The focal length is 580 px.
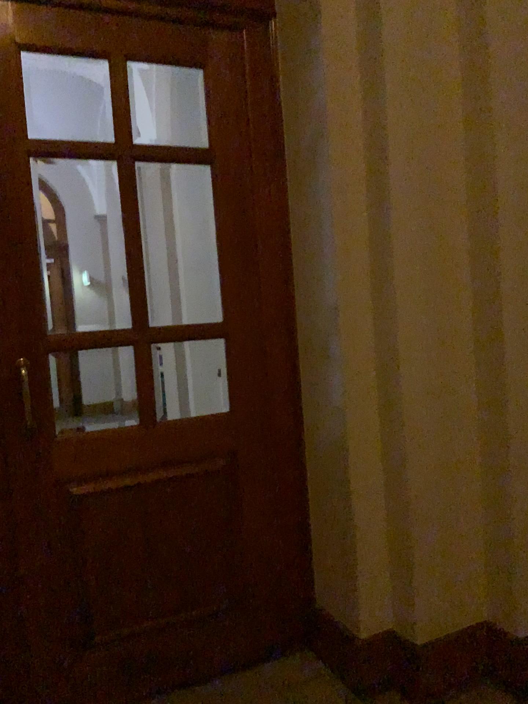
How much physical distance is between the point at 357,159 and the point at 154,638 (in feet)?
6.56

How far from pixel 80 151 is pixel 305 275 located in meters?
0.96

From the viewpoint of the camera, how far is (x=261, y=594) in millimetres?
2477

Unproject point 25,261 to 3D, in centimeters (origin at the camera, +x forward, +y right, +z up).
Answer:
(207, -84, 29)

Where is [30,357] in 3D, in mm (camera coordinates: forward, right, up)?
(2084, -829, -47)

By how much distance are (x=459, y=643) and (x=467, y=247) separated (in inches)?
58.0

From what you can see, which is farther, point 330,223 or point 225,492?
point 225,492

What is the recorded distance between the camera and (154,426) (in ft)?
7.50

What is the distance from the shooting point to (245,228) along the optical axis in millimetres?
2391

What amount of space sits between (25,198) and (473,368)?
1741 mm

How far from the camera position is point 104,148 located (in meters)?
2.17

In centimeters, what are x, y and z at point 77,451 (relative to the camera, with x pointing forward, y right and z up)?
(216, -68, -39)

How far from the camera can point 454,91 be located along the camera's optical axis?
2.15m

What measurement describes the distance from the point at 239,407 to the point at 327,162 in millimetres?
1023

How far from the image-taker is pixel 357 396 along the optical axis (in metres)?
2.19

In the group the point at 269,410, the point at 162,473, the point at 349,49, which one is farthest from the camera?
the point at 269,410

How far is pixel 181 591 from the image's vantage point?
2340 mm

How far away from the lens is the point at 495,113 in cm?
205

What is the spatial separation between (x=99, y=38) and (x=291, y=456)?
1.79 meters

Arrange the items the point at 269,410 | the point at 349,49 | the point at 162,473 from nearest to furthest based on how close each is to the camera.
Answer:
1. the point at 349,49
2. the point at 162,473
3. the point at 269,410

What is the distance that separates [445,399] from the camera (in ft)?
7.11

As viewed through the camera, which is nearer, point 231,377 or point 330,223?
point 330,223

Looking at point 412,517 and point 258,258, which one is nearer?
point 412,517
